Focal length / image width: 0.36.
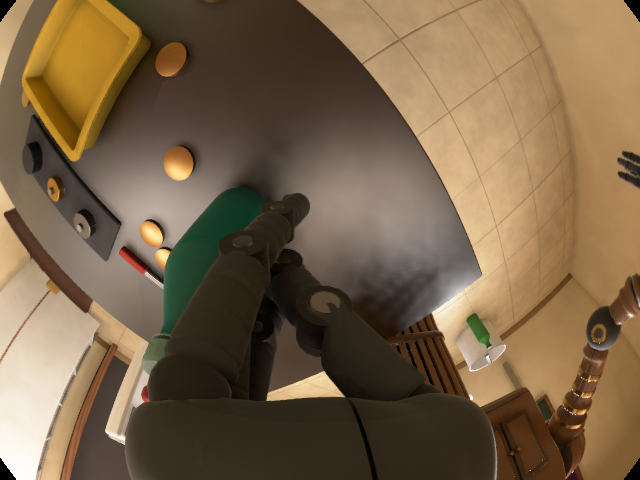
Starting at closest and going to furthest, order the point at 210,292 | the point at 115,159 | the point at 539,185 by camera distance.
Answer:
1. the point at 210,292
2. the point at 115,159
3. the point at 539,185

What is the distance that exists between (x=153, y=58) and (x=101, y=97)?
0.071 metres

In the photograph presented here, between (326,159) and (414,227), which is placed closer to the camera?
(326,159)

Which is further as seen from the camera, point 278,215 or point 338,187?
point 338,187

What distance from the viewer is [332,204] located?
0.263m

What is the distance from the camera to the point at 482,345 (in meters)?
1.551

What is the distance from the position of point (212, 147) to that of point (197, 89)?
68 mm

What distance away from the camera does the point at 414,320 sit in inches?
15.19

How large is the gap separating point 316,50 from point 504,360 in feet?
10.182

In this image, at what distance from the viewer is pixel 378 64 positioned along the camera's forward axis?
2.569ft

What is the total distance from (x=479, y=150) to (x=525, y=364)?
2.404m

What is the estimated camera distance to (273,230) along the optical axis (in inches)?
3.51

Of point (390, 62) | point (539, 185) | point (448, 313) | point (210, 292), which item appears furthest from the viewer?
point (448, 313)

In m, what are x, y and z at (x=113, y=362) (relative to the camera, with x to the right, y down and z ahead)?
(-2.414, 1.432, 1.687)

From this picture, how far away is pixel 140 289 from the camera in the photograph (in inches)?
12.28

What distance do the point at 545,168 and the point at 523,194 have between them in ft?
0.992

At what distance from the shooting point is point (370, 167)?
0.244 meters

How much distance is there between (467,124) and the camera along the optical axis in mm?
920

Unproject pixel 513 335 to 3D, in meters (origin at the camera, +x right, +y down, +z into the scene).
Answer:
(2.288, 1.129, 1.921)

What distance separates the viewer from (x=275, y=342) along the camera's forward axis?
0.104m

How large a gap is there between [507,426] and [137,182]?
782 mm

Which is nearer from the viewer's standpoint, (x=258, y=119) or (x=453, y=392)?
(x=258, y=119)

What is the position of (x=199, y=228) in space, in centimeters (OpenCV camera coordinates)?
(-8.9, -0.8, 15.6)
